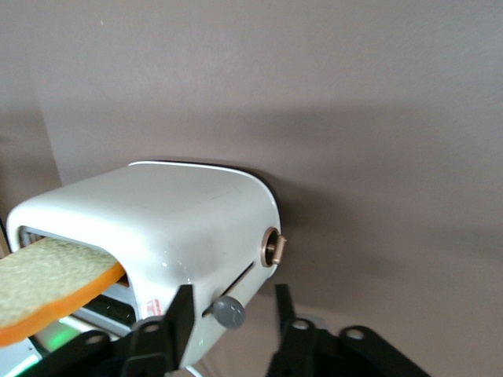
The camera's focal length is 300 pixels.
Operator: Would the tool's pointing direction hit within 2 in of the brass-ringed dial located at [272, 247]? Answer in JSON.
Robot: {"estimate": true}
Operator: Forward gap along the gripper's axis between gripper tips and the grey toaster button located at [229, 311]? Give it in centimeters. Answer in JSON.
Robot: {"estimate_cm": 4.9}
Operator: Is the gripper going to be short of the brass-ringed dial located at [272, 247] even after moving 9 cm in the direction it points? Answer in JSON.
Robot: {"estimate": true}
